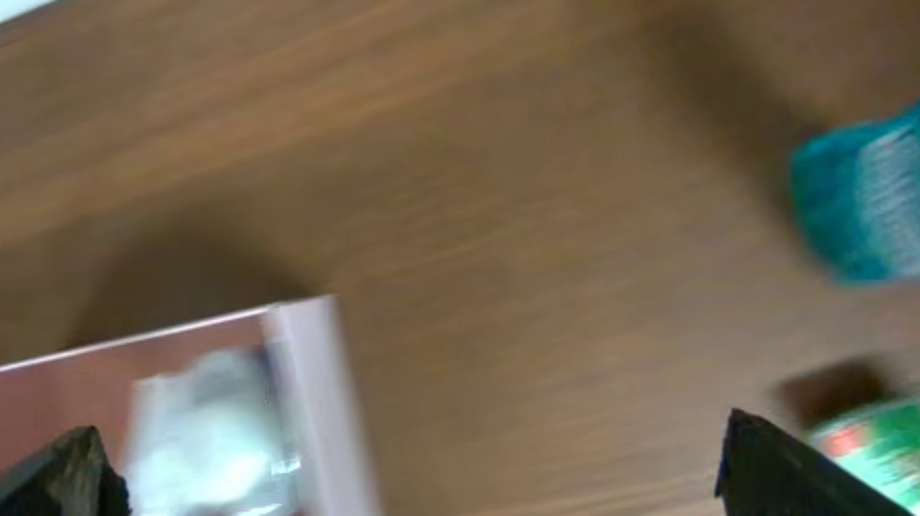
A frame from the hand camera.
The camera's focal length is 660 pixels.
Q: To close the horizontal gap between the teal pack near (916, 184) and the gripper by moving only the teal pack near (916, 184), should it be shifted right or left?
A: Left
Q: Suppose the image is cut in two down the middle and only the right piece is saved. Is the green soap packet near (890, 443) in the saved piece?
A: Yes
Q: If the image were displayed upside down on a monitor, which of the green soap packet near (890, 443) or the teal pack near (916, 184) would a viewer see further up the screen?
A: The green soap packet
